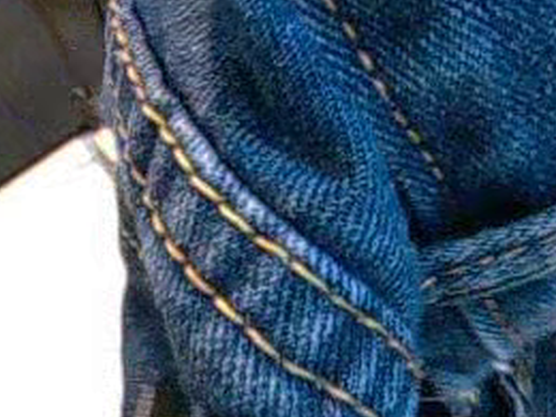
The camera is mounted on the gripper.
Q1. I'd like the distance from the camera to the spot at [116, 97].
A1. 8.1 cm

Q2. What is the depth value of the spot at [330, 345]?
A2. 7.0 cm

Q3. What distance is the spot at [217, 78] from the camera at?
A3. 7.5 cm

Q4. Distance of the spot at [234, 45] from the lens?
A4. 7.4 cm

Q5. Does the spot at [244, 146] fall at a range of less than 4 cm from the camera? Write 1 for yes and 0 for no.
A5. 0

